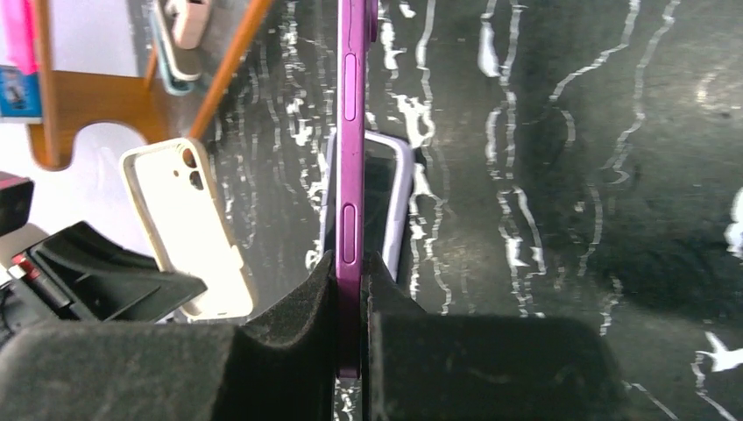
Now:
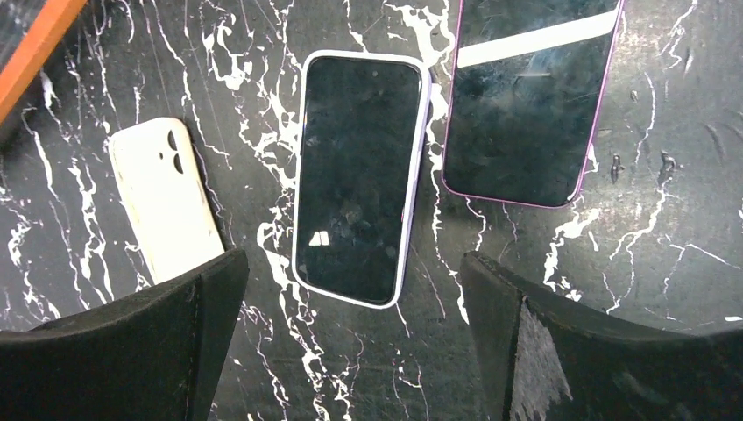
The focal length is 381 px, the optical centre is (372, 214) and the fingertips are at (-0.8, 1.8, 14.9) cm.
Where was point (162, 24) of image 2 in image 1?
[268, 94]
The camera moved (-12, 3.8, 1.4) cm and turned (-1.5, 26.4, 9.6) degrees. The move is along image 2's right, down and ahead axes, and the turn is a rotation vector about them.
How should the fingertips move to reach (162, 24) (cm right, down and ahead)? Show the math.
Same point in image 1: (268, 94)
Lens distortion: small
Without the rotation = (268, 94) rotated by (1.5, -26.4, -9.6) degrees = (2, 87)
Parallax in x = 2 − 162 = -160 px
Pixels from centre = 2 − 372 = -370 px
Depth = (focal length × move right − pixels from centre × move ahead) / parallax = (381 × (-12) − (-370) × 1.4) / (-160) = (-4572 − (-518)) / (-160) = -4054 / (-160) = 25.3 cm
Right of the camera ≈ -14.1 cm
Down from the camera ≈ -12.7 cm
Offset = (right, down, depth) − fingertips = (-14.1, -12.7, 25.3) − (-0.8, 1.8, 14.9) = (-13.3, -14.5, 10.4) cm
Between the fingers? no
